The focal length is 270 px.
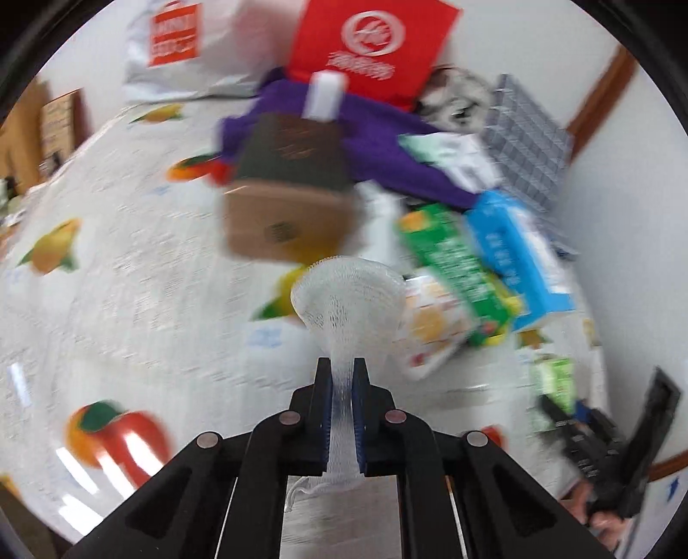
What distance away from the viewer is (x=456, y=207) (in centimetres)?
28.6

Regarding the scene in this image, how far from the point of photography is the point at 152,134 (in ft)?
0.704

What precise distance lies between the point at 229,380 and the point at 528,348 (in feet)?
0.936

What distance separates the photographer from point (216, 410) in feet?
0.420

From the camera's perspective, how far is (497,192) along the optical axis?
9.92 inches

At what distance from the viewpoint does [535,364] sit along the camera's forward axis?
8.89 inches

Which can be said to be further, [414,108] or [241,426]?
[414,108]

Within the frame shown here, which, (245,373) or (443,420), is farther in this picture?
(443,420)

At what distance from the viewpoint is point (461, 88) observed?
1.072 ft

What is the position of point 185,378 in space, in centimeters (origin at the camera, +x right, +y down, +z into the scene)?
(-9.0, 4.6, 13.0)

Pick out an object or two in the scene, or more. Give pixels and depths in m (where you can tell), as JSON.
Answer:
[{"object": "desk", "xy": [142, 275], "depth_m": 0.147}, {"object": "green packet", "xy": [452, 254], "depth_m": 0.201}, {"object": "white mesh bag", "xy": [348, 297]}, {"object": "blue tissue pack", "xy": [516, 254], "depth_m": 0.223}]

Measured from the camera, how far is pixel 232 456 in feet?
0.198

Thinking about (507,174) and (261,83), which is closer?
(261,83)

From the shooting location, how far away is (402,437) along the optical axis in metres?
0.066

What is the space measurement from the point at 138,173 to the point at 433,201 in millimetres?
325

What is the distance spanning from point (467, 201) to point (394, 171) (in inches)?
4.08

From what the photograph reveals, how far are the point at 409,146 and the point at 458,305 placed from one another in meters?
0.275

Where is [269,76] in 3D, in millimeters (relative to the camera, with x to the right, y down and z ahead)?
(-110, -350, 296)
